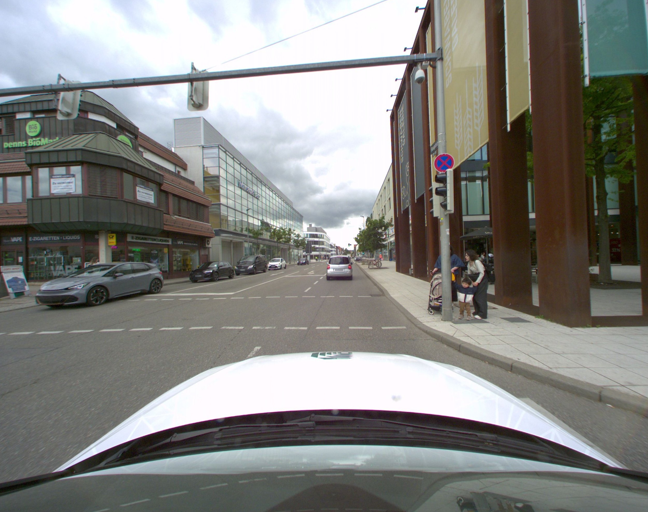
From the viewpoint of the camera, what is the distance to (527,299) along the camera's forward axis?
6554 mm

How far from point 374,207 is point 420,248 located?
208 ft

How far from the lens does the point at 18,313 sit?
27.5 ft

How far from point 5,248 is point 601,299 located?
93.5 ft

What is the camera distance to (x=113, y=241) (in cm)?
1527

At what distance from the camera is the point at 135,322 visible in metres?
6.43

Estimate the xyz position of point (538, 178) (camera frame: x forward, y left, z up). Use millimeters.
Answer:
(5220, -4513, 1610)

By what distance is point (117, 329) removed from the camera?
18.9ft

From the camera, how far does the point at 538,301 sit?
210 inches

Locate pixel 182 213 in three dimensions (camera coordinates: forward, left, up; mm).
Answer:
(22892, 12706, 3750)

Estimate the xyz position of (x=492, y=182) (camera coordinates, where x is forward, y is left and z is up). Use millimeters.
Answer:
(6897, -4647, 2012)

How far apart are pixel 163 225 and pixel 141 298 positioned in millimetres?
9668

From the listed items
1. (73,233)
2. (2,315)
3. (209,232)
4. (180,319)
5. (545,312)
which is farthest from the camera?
(209,232)

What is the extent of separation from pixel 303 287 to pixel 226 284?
5.56 m

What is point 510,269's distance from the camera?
658 cm

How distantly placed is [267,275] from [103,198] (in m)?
11.0

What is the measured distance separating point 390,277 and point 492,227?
843cm

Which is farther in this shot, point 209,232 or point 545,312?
point 209,232

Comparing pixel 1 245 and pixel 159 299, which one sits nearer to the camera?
pixel 159 299

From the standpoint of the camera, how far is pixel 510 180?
21.6 feet

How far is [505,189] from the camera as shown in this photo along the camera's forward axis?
21.7 feet

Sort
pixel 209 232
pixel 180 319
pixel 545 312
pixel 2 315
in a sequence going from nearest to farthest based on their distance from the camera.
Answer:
pixel 545 312 < pixel 180 319 < pixel 2 315 < pixel 209 232

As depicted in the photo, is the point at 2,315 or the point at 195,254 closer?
the point at 2,315
